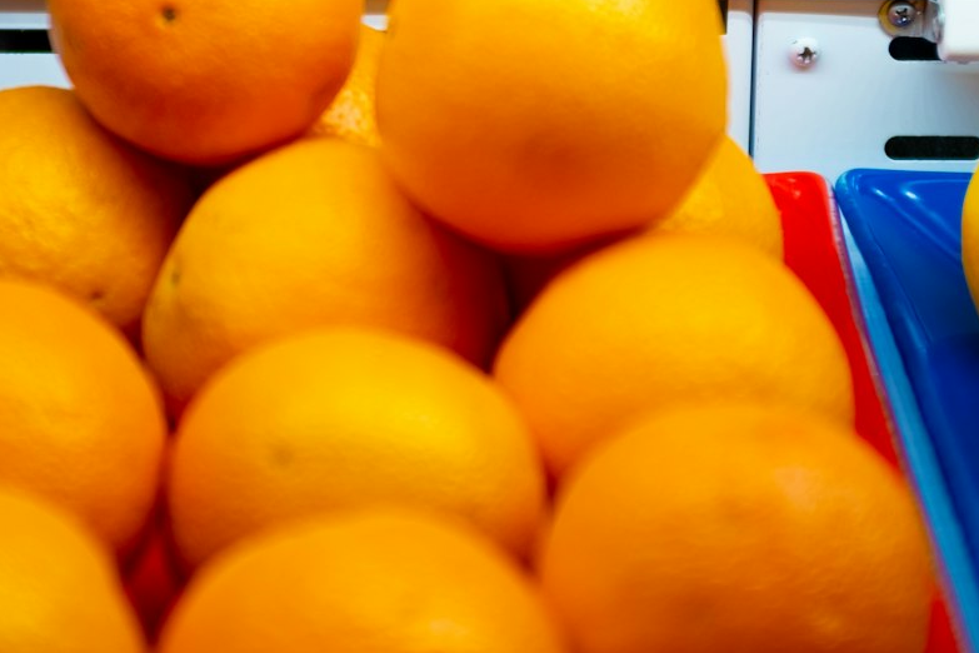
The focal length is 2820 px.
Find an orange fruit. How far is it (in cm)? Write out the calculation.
Pixel: (356, 619)
Endpoints: (161, 634), (550, 612)
Apparent size = √((550 - 161)² + (634 - 612)²) = 390 px
Physical size ≈ 7.5 cm
Distance from the camera = focal length · physical size / apparent size = 2820 · 7.5 / 390 = 54.2 cm
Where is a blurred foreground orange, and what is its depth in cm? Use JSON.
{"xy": [730, 586], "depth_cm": 56.1}
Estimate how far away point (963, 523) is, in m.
0.783
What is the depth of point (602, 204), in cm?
68.3
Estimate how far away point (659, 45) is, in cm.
67.0
